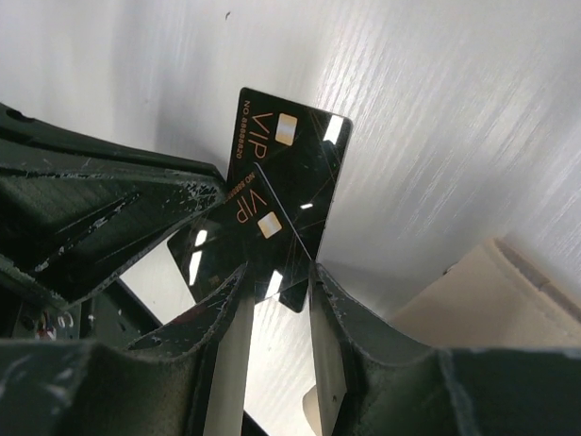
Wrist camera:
### I want to know how far pixel <531, 242> is from the camera.
4.0 inches

### Depth of pixel <380, 51> from the viewer?
4.6 inches

### Where in the image do you see the tan card holder, and how far from the camera (in inches)?
<480, 293>, 4.2 inches

